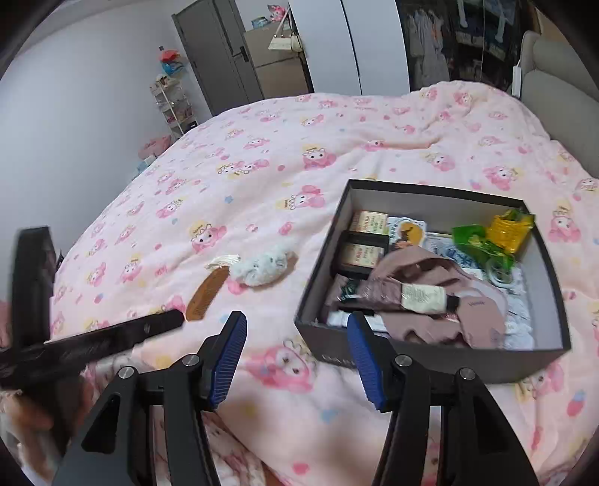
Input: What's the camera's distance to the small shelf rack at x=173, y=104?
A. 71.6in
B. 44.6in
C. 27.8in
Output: A.
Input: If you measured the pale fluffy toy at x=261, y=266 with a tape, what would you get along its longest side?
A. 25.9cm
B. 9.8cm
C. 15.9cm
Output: B.
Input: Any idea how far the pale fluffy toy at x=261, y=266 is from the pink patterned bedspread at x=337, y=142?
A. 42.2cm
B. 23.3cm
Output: A.
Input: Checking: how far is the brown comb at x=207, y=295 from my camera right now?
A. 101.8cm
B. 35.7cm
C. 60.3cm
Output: B.
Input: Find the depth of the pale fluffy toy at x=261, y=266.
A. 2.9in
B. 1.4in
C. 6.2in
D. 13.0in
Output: D.
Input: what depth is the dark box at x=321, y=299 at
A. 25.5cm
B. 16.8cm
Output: A.
